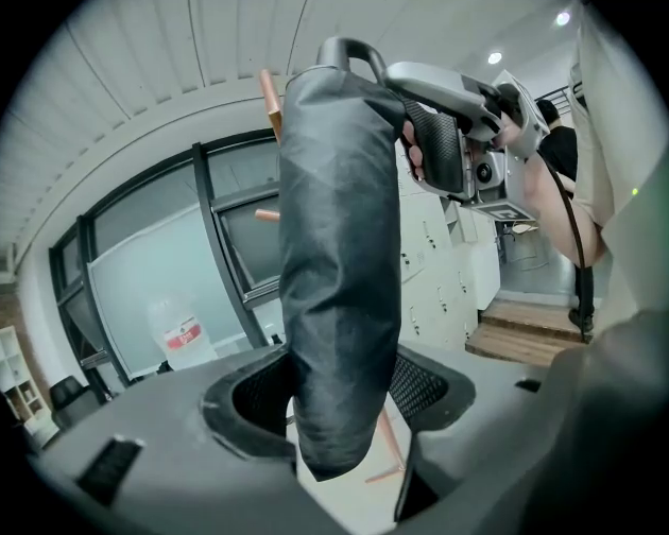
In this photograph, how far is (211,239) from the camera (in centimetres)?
107.9

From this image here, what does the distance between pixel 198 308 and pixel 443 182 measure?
171.6 centimetres

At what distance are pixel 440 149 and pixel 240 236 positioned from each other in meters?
1.554

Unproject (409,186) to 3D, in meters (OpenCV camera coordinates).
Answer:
(0.465, -0.506, 0.879)

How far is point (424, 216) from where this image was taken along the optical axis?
0.922 metres

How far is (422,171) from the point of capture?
0.452ft

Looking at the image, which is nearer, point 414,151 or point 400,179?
point 414,151

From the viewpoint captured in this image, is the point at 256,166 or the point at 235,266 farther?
the point at 256,166

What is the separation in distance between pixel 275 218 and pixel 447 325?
52.34 inches

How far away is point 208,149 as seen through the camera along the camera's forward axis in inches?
43.70

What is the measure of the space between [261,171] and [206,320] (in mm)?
1505

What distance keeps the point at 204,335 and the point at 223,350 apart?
29.02 inches

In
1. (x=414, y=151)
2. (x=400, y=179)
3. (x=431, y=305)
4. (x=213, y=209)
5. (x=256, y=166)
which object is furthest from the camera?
(x=256, y=166)

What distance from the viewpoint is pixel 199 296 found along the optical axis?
1153 millimetres

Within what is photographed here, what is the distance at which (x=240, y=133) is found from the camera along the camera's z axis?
1.153m

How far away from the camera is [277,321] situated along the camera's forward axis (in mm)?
1542

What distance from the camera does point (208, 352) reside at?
705mm

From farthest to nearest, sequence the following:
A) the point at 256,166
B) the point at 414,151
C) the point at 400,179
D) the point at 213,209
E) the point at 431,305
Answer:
the point at 256,166 > the point at 213,209 > the point at 431,305 > the point at 400,179 > the point at 414,151

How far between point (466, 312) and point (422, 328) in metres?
0.609

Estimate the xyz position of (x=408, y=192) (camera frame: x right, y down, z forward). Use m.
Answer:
(0.451, -0.458, 0.875)

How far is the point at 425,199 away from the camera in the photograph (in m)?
0.929

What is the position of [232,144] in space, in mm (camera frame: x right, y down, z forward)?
(-1030, -1223, 1205)

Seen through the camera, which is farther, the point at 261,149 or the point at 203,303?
the point at 261,149
